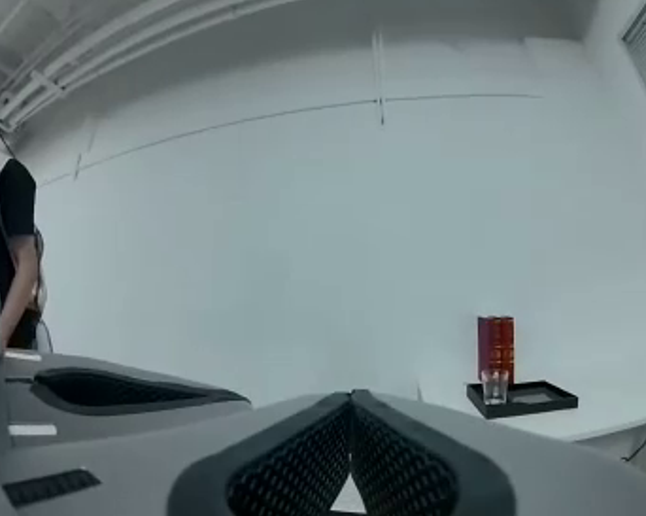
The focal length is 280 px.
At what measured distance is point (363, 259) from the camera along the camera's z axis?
49.80 inches

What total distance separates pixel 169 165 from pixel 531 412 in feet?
7.003

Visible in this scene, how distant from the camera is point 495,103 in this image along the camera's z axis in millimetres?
1205

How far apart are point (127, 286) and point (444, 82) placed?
2182 millimetres

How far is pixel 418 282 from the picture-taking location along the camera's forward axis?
1.188 metres

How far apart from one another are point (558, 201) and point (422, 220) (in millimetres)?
669

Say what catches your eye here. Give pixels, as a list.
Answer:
- tray (527, 397)

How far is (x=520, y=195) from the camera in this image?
111.8 cm

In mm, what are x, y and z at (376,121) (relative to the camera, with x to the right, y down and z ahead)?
(265, -693, 1353)

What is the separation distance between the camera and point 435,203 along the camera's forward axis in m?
1.218

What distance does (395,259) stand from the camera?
4.028 ft

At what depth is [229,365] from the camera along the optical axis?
136.1 cm

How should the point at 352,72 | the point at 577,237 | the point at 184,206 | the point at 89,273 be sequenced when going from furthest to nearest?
the point at 89,273, the point at 184,206, the point at 352,72, the point at 577,237

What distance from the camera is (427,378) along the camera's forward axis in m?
1.116

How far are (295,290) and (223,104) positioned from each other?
4.095ft

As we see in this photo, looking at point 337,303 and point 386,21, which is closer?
point 337,303

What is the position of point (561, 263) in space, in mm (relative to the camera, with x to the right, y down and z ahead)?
(1056, 30, 1026)

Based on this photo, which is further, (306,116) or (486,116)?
(306,116)
